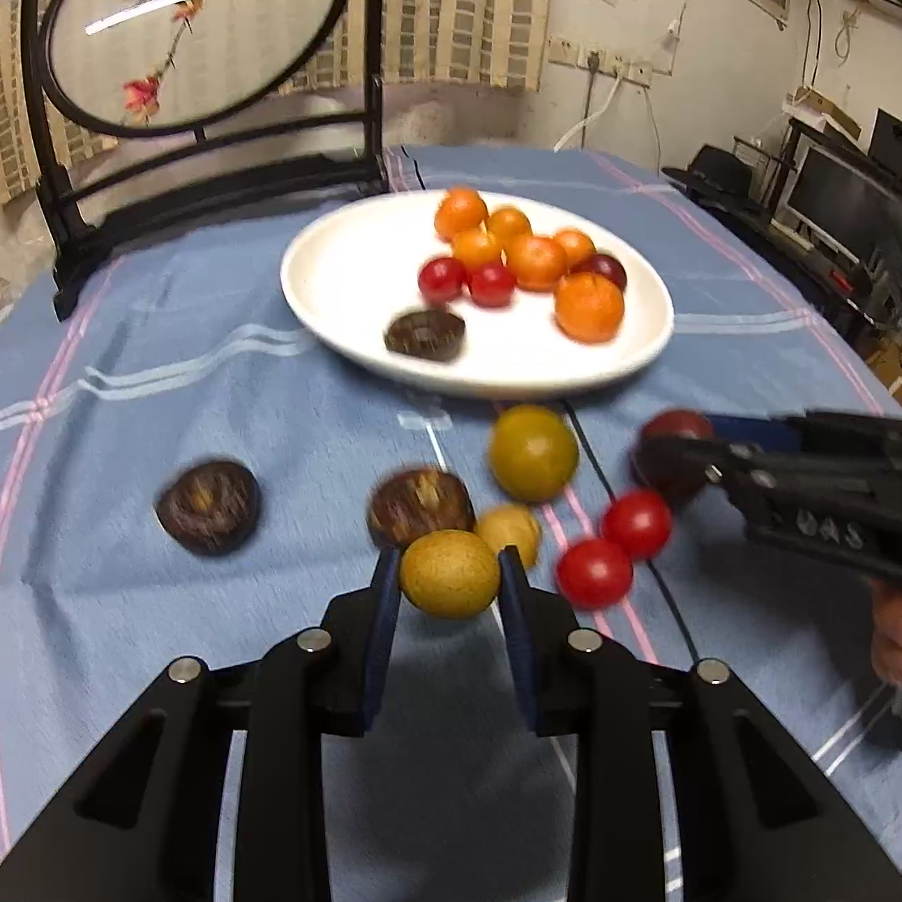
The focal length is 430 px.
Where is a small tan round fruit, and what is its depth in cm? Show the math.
Location: (447, 573)
Endpoints: (449, 530), (449, 618)
Span in pixels = 618 − 530 = 88 px
Actual span ≈ 2.4 cm
Depth = focal length × actual span ÷ span in pixels = 430 × 2.4 ÷ 88 = 11.7 cm
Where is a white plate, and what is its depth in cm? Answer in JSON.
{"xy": [350, 267], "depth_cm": 28.0}
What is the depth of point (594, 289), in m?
0.23
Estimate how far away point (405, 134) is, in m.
0.87
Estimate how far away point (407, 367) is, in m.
0.18
